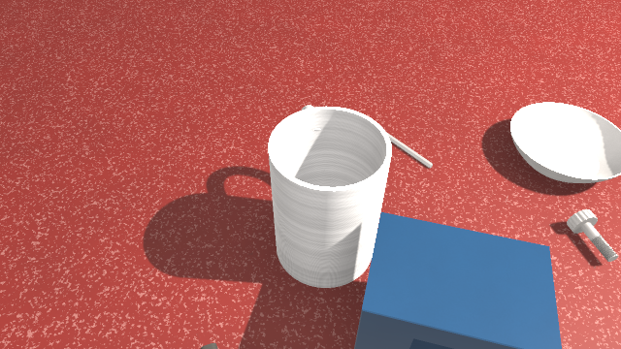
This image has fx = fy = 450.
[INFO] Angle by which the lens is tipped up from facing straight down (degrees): 43 degrees
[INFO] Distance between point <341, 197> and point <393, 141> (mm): 182 mm
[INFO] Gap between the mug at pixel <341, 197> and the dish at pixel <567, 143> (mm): 146 mm
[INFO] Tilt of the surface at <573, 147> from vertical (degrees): 90 degrees
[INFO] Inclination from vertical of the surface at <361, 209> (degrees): 0 degrees
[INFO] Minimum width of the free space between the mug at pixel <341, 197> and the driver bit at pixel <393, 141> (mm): 85 mm
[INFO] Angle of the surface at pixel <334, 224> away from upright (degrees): 0 degrees
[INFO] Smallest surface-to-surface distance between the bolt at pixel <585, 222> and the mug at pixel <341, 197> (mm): 148 mm
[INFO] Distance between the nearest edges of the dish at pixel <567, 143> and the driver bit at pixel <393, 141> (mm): 70 mm
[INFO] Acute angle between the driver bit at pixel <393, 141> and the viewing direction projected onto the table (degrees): 41 degrees
